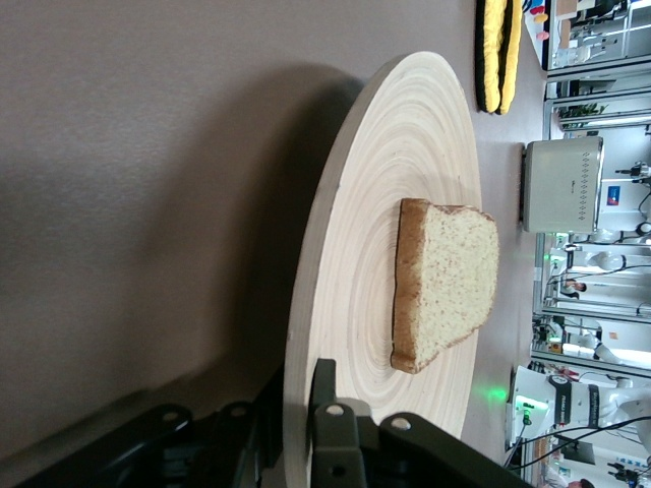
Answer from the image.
Q1. Quick sanity check: the plate at (407,141) more than 38 centimetres out from the camera?
A. Yes B. No
A1. B

Q2. Give the depth of the toast at (448,280) relative to the camera.
A. 56.0 centimetres B. 109.4 centimetres C. 28.7 centimetres
A2. C

Q3. Can you tell me which is farther away, pixel (452,26) or pixel (481,322)?
A. pixel (481,322) B. pixel (452,26)
A3. B

Q4. Please report the distance between the lens and pixel (42,65).
A. 42.2 centimetres B. 86.4 centimetres C. 10.0 centimetres D. 20.6 centimetres
A4. C

